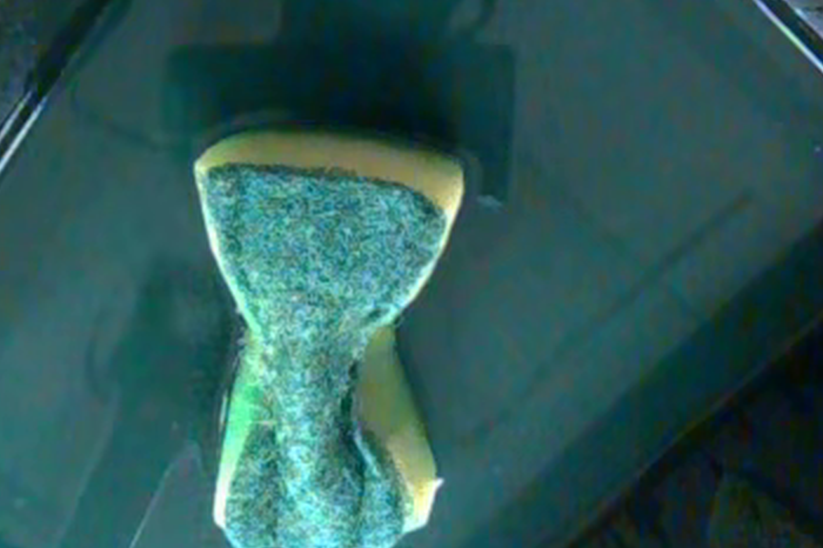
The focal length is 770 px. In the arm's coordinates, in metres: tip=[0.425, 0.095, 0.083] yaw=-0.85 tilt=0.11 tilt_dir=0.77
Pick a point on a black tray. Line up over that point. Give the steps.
Black tray: pixel (692, 172)
Spot straight below the gripper: (341, 309)
Error right in the image ≈ 0.079 m
Error up in the image ≈ 0.021 m
Image right, in the arm's axes = (cos(yaw), sin(yaw)) = (cos(-0.85), sin(-0.85)) = (0.660, -0.751)
Image up, in the arm's axes = (-sin(yaw), cos(yaw)) = (0.751, 0.660)
Move = error right · image right + error up · image up = 0.079 · (0.660, -0.751) + 0.021 · (0.751, 0.660) = (0.068, -0.045) m
New position = tip + move = (0.425, 0.095) + (0.068, -0.045) = (0.493, 0.050) m
Distance to move = √(0.068² + (-0.045)²) = 0.082 m
Lined up before moving (within 0.02 m)? 0.082 ≥ 0.02, so no
